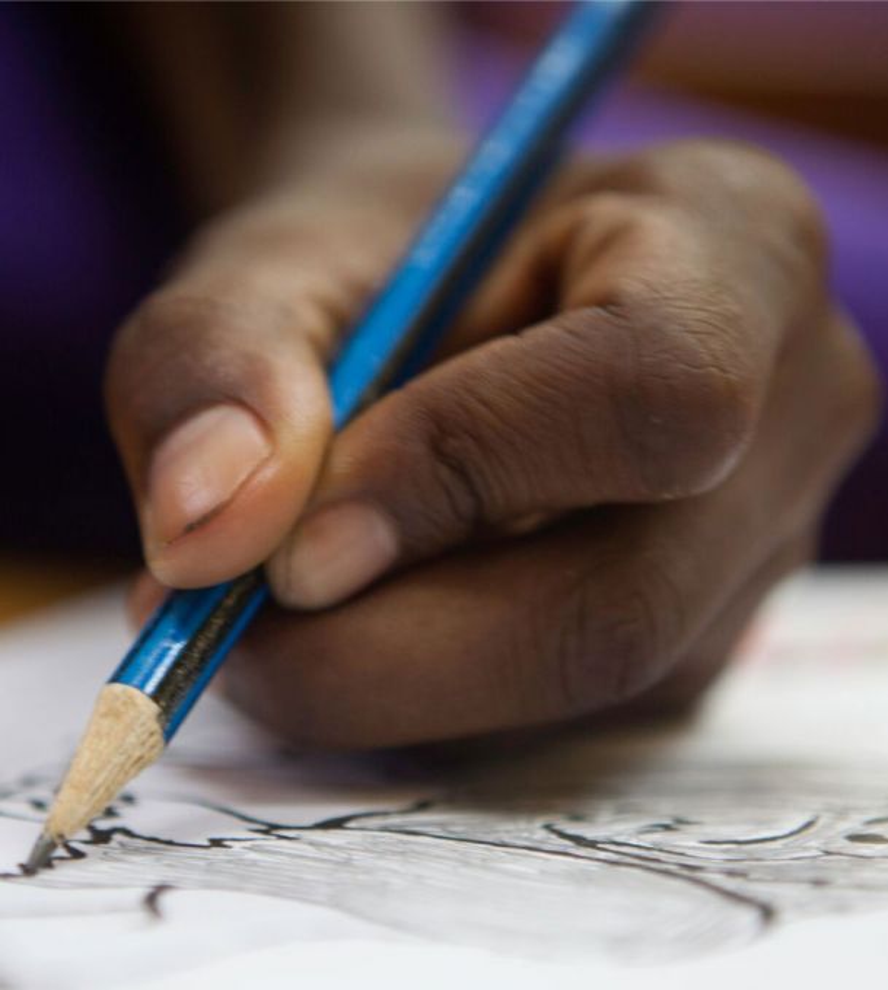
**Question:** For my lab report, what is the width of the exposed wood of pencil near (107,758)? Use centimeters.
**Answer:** Approximately 0.7 cm.

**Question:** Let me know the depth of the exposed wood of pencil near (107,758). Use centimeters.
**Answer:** Its depth is about 20.5 cm.

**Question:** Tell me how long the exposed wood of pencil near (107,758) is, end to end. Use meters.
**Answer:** I make the exposed wood of pencil near (107,758) about 0.018 m.

